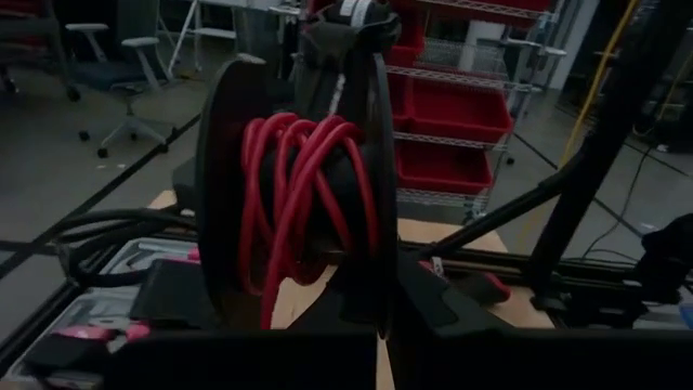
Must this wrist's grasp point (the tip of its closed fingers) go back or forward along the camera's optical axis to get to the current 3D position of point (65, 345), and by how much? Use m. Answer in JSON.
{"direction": "forward", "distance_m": 0.095}

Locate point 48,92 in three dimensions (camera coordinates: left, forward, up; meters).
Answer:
(3.053, 3.520, 1.070)

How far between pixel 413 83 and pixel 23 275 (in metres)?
2.066

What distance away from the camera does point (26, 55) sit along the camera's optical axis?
3159mm

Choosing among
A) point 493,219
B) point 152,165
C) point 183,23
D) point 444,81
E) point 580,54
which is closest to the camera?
point 493,219

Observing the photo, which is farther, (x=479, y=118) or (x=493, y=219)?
(x=479, y=118)

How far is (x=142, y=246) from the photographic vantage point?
0.570 metres

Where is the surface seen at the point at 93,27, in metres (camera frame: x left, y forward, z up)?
(1.899, 2.580, 1.268)

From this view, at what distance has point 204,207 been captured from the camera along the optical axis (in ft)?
0.286

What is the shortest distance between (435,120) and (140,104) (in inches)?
120.05

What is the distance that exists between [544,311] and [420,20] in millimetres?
1548

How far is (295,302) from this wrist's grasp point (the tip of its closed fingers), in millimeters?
460

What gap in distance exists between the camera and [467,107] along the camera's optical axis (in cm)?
197.8

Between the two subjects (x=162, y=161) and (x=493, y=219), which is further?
(x=162, y=161)

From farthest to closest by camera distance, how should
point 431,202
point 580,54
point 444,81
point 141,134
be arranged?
point 580,54, point 141,134, point 431,202, point 444,81

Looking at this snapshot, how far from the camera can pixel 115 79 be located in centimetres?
240.8

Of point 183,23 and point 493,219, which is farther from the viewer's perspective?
point 183,23

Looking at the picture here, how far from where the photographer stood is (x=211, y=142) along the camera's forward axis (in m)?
0.092

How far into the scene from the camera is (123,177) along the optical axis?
7.649ft

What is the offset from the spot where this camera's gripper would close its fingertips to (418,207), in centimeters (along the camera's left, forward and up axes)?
(-41.7, 204.1, -3.9)

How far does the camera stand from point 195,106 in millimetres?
3650

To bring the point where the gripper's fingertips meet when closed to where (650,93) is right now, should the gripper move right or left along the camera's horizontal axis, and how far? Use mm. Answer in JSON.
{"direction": "right", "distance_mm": 396}

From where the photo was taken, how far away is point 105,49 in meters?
2.725

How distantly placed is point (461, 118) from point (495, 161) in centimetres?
33.3

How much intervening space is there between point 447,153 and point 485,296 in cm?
165.1

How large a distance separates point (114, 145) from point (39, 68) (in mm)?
2082

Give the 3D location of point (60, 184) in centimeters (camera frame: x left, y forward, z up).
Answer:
(179.2, 215.1, 8.2)
